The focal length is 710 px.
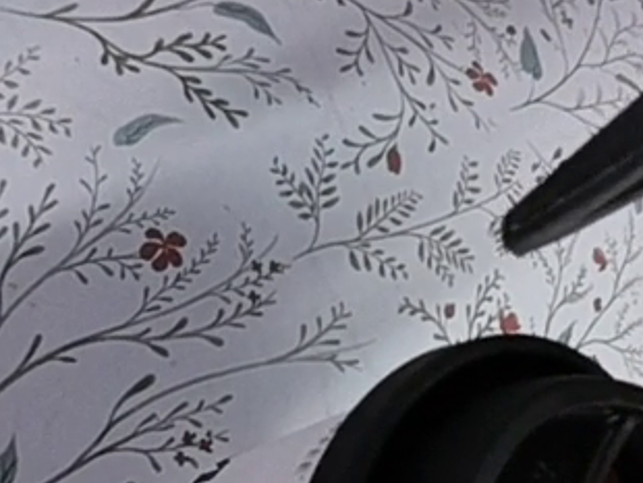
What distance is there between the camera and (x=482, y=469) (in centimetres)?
8.4

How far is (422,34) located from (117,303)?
18.4 cm

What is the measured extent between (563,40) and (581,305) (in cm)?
16.0

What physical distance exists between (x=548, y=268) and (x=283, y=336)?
0.140m

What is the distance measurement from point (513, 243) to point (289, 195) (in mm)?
130

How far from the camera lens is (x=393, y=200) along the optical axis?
10.30 inches

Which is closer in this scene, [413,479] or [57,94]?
[413,479]

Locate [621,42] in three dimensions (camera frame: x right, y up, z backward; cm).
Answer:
(19.0, 13.1, -41.5)

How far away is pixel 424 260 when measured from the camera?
10.25 inches

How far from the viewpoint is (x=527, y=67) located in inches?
13.45

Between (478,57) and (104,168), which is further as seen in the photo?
(478,57)

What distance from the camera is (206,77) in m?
0.233

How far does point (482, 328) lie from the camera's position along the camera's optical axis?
0.870ft

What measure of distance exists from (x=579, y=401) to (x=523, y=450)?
12mm

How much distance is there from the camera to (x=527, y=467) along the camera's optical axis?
0.093 m

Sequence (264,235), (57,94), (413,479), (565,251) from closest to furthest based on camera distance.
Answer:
1. (413,479)
2. (57,94)
3. (264,235)
4. (565,251)

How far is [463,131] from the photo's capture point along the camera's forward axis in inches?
11.64

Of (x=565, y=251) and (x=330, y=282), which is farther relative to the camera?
(x=565, y=251)

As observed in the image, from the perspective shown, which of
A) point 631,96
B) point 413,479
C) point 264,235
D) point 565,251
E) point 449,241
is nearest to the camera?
point 413,479

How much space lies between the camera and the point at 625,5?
1.448 ft

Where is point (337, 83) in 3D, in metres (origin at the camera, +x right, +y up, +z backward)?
(0.005, 0.060, -0.264)

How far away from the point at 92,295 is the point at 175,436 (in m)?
0.045

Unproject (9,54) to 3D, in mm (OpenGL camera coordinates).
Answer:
(-95, 56, -196)
